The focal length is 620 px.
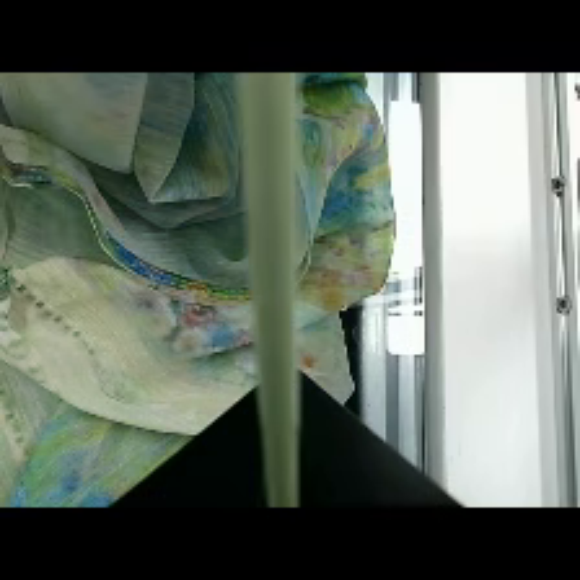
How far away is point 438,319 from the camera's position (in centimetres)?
32.7

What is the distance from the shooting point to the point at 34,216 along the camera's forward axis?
0.789 ft

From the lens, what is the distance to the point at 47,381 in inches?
8.91

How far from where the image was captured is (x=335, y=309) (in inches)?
10.70

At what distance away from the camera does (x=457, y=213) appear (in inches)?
13.28

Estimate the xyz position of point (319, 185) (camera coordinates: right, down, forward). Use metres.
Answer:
(0.021, -0.049, 0.264)

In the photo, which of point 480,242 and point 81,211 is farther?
point 480,242

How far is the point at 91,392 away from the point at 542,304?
251 mm

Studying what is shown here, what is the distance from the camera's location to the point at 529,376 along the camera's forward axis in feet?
1.116

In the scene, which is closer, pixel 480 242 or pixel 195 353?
pixel 195 353

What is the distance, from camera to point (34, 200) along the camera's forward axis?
0.241 meters

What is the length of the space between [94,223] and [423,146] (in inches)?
7.25

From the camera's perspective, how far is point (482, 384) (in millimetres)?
330

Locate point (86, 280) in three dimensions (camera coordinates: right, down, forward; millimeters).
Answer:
(-69, -7, 233)

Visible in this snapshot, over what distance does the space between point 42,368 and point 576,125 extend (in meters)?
0.325

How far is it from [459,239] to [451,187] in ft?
0.094

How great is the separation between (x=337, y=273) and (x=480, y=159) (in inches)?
5.15

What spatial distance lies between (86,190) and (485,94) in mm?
233

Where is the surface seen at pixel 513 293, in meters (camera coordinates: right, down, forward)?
(0.134, -0.003, 0.343)

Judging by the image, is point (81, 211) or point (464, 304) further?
point (464, 304)

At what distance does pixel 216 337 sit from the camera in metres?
0.243
